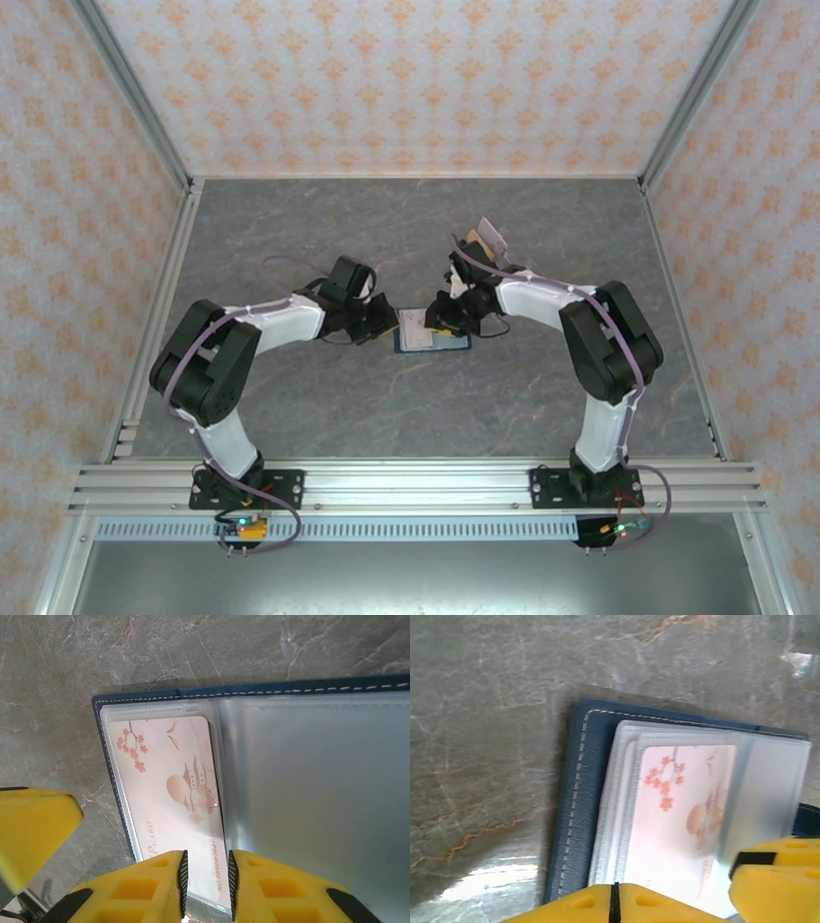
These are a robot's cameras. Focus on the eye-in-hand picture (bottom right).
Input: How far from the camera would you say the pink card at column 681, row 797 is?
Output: roughly 13.8 centimeters
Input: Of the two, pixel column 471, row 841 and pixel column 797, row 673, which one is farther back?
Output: pixel column 797, row 673
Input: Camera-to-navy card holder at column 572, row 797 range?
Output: roughly 10.6 centimeters
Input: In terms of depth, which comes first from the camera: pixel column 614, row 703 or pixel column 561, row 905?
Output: pixel column 561, row 905
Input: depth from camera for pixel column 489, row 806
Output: roughly 9.4 centimeters
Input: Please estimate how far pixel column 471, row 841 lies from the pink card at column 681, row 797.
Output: roughly 8.0 centimeters
